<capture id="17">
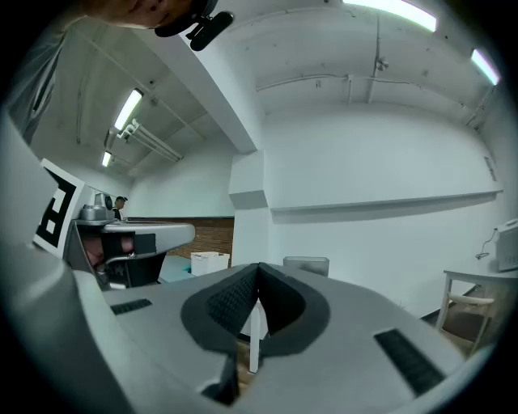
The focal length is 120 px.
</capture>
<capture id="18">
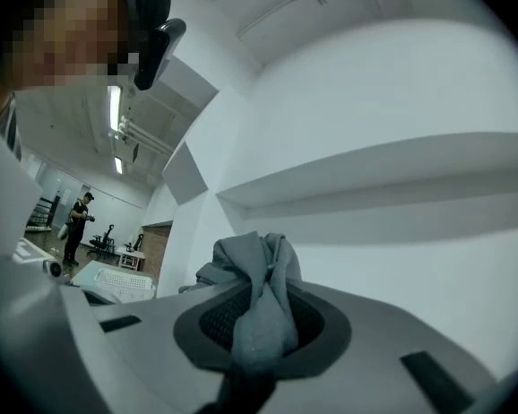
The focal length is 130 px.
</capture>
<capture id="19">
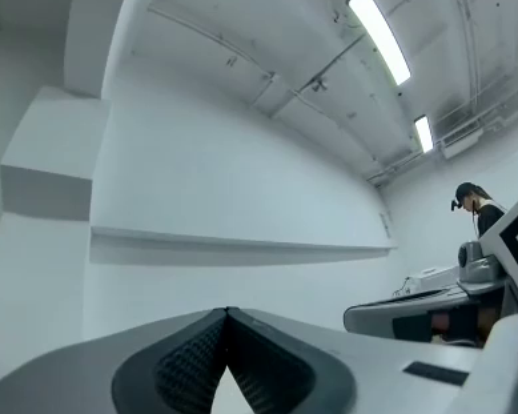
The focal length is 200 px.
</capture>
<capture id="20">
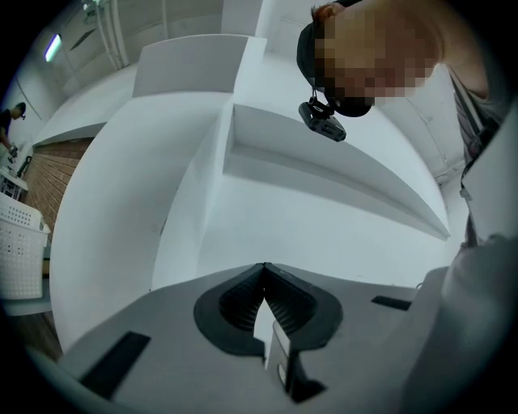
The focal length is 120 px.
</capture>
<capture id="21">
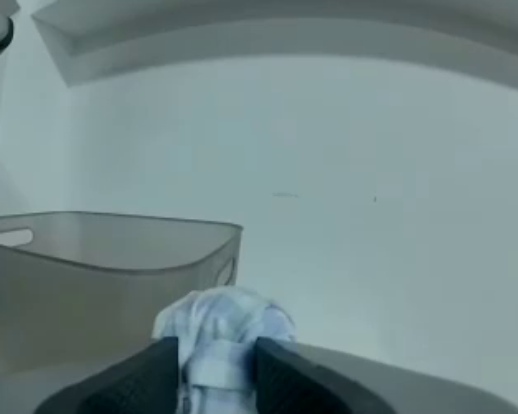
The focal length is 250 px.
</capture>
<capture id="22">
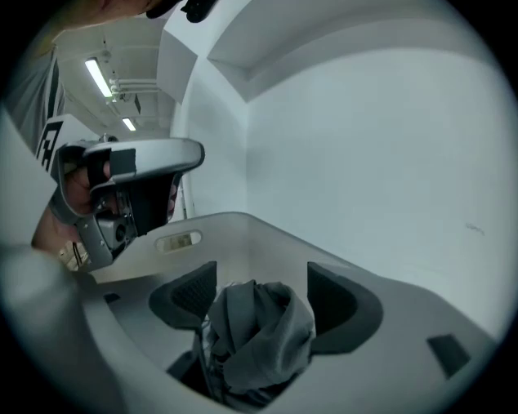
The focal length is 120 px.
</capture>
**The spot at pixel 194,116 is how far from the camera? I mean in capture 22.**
0.29 m

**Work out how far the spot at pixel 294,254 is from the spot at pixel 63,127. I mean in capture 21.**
0.66 m

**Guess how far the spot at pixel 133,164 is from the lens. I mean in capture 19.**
0.95 m

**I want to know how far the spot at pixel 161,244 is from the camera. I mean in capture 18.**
1.49 m

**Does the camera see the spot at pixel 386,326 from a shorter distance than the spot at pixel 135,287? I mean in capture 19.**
yep

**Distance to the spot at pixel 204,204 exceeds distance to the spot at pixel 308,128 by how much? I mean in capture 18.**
0.16 m

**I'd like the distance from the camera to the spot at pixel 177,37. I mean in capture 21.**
0.49 m

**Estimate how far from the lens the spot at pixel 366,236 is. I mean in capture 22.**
0.18 m

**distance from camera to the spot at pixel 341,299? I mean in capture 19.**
2.06 m

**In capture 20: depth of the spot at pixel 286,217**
0.38 m

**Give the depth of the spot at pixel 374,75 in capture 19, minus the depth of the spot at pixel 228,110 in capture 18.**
1.53 m

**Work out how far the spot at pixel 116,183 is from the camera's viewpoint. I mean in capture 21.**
0.52 m

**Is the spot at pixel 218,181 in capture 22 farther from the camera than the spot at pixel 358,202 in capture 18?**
yep

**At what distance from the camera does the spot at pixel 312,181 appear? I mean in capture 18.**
0.32 m

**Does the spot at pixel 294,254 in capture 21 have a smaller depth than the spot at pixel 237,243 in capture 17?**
yep

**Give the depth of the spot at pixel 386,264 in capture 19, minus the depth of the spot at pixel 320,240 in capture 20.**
3.15 m

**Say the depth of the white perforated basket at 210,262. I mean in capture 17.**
0.99 m

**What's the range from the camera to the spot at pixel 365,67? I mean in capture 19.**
2.01 m

